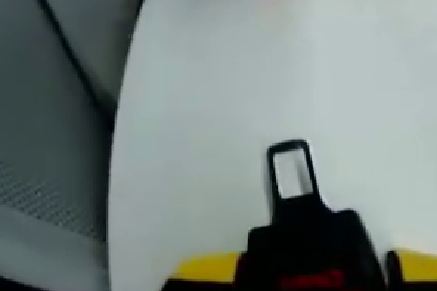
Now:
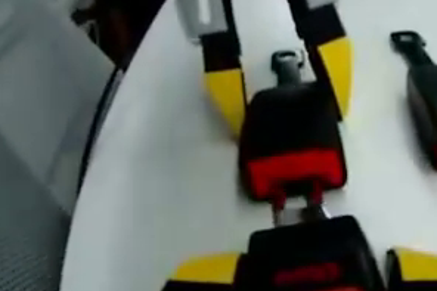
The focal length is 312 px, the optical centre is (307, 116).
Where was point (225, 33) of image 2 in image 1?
out of view
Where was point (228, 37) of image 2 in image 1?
out of view
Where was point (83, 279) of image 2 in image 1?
[152, 40]
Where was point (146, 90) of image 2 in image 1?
out of view
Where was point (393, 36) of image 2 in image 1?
out of view
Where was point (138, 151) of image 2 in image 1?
out of view
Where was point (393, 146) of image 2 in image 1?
out of view
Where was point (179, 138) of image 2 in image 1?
out of view
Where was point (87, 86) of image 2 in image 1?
out of view
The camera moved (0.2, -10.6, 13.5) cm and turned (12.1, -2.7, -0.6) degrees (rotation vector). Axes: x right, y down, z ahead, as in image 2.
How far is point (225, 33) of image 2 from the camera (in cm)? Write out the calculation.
Match in image 1: out of view, so can't triangulate
Depth by eye: about 16.5 cm
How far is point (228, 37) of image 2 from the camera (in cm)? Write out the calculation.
Match in image 1: out of view, so can't triangulate
Depth by eye: about 16.6 cm
